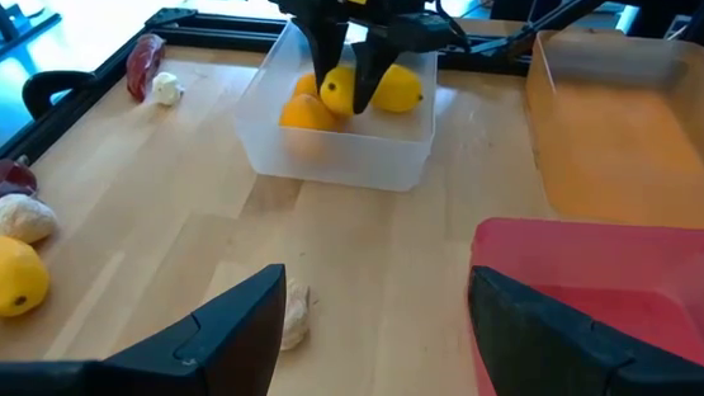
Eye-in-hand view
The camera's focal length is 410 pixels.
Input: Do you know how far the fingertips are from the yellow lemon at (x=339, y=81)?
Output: around 12.6 in
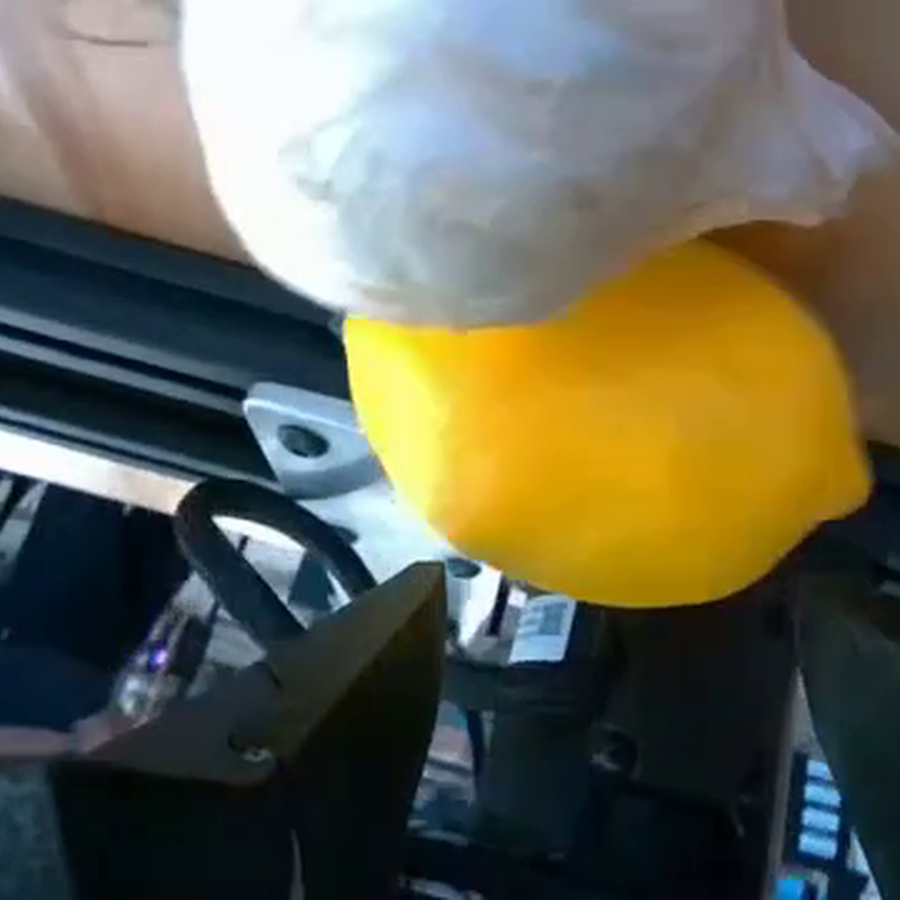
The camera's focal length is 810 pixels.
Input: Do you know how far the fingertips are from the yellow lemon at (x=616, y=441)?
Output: around 1.3 in
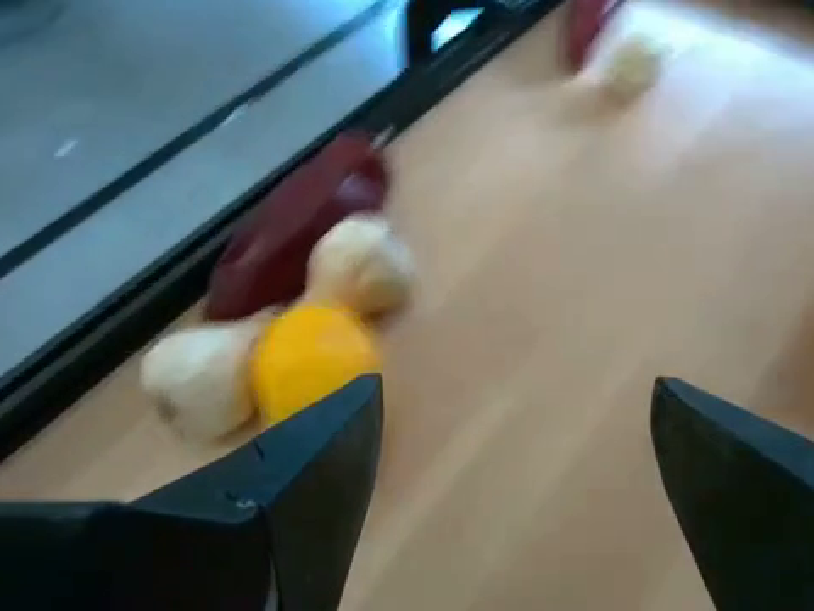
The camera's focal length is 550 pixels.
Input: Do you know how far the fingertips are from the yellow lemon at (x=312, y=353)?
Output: around 4.6 in
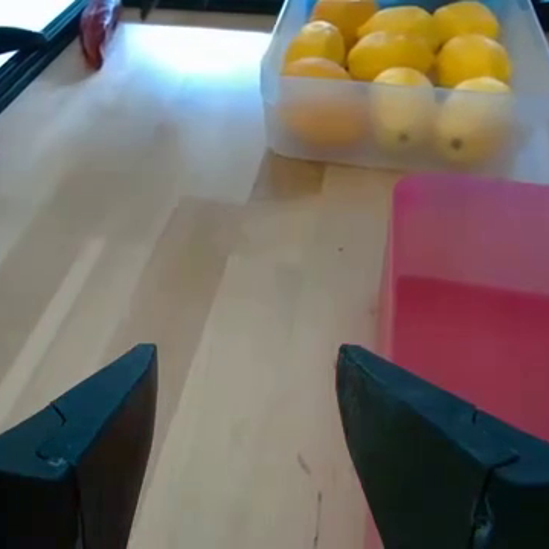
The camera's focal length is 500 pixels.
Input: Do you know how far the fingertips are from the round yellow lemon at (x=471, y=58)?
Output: around 14.7 in
